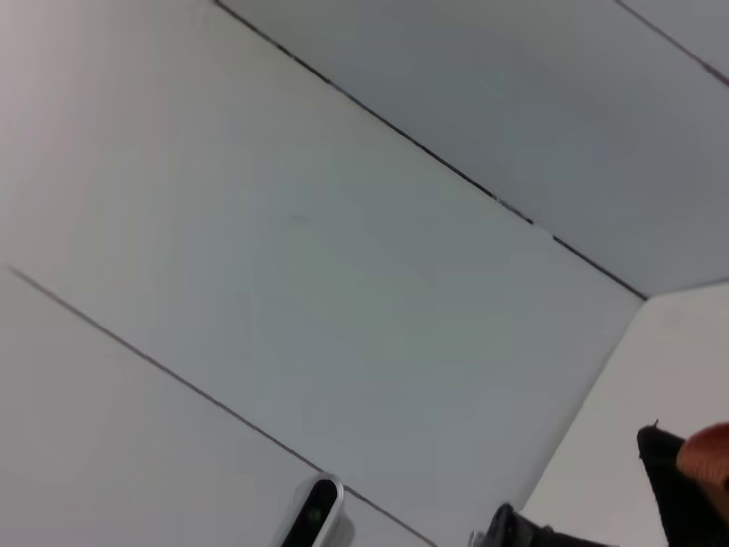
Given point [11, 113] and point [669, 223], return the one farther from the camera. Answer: Point [11, 113]
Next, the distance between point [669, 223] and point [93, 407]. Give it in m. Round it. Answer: Approximately 0.67 m
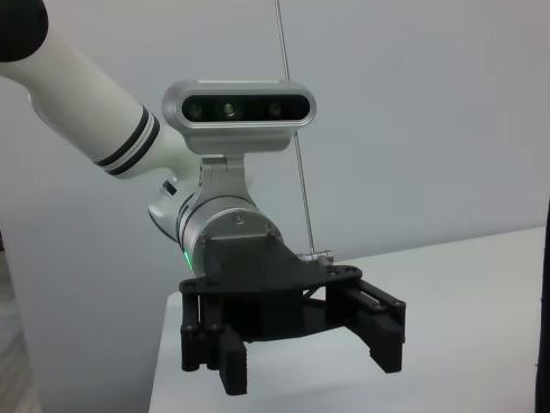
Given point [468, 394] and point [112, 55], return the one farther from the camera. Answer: Point [112, 55]
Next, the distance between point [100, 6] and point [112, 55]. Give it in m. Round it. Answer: Approximately 0.06 m
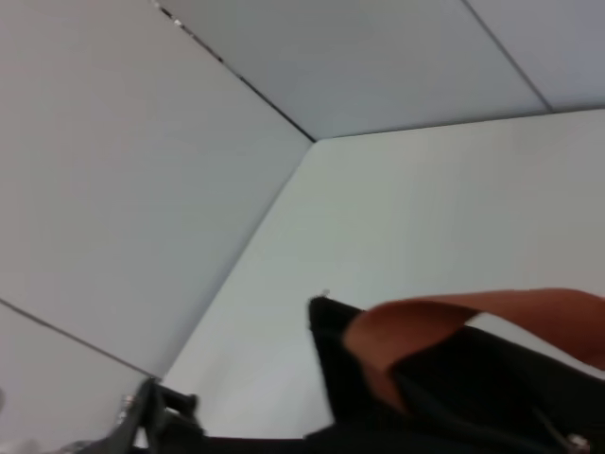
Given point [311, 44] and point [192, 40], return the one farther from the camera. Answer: Point [192, 40]
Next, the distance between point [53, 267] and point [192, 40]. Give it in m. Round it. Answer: Approximately 0.34 m
